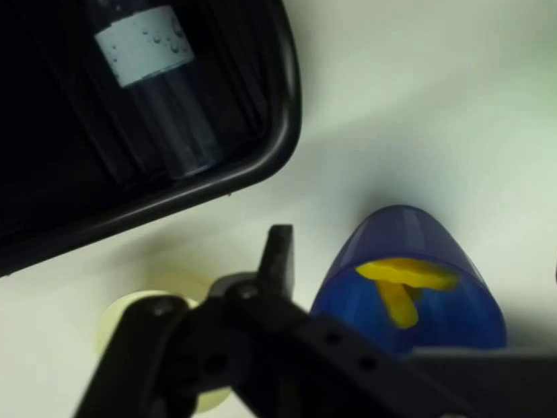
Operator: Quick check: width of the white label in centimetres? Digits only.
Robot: 3.6
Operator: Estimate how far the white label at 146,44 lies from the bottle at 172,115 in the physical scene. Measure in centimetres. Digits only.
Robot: 3.4
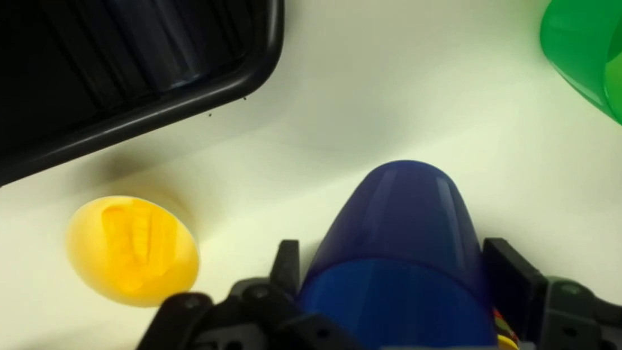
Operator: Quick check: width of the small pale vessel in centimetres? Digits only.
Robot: 8.2
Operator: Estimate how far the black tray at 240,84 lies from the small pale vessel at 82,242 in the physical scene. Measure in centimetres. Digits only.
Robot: 14.5
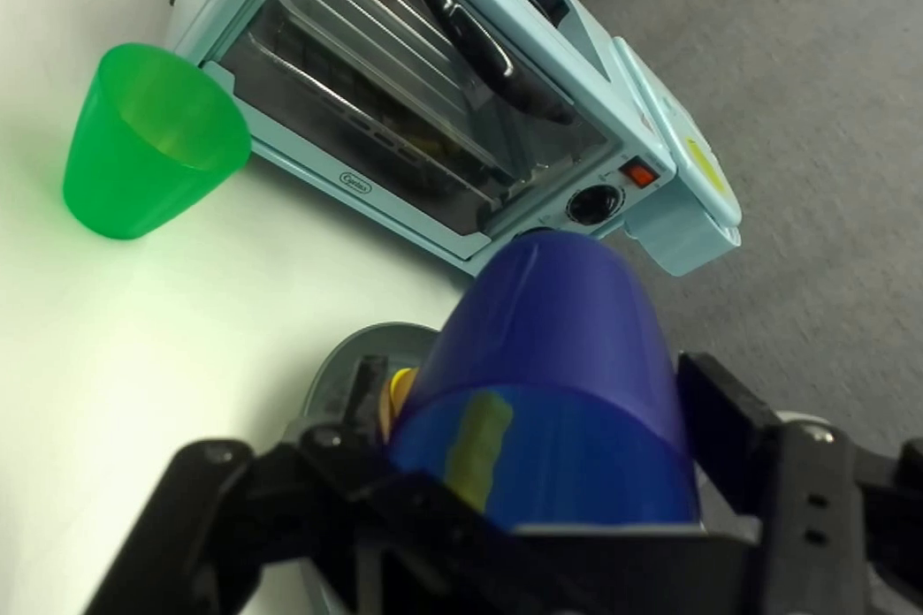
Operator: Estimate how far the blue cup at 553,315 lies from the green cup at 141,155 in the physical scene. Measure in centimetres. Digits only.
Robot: 22.7
